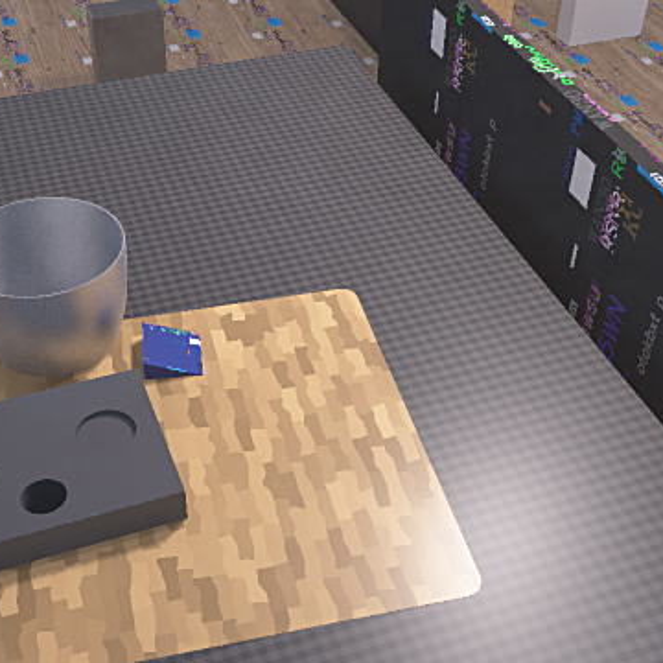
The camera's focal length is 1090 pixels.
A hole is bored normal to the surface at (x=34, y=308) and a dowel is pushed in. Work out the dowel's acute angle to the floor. about 1°
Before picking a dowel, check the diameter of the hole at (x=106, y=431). about 0.044 metres
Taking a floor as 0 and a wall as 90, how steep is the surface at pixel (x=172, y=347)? about 21°
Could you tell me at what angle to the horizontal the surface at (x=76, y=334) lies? about 83°
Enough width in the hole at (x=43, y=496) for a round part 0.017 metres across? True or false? true
